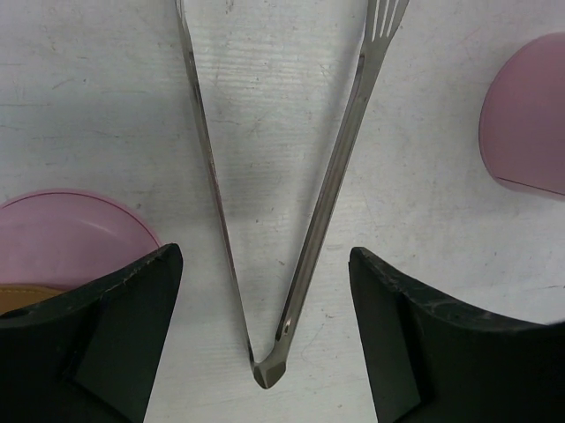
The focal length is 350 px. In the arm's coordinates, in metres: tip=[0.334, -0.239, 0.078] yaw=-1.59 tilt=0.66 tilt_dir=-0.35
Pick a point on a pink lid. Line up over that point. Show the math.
Pink lid: pixel (65, 238)
Going straight down, the gripper lands at: (241, 213)
Gap right in the picture ~ -0.092 m
Gap up in the picture ~ -0.001 m
Picture right, in the arm's axes = (cos(yaw), sin(yaw)) = (cos(-1.59), sin(-1.59)) = (-0.019, -1.000)
Picture up, in the arm's axes = (-sin(yaw), cos(yaw)) = (1.000, -0.019)
Move = gap right * picture right + gap up * picture up = -0.092 * (-0.019, -1.000) + (-0.001) * (1.000, -0.019) = (0.001, 0.092) m
Goal = tip + move = (0.334, -0.239) + (0.001, 0.092) = (0.335, -0.147) m
Length of the move = sqrt(0.001**2 + 0.092**2) = 0.092 m
Already lined up (within 0.02 m)? 0.092 >= 0.02, so no
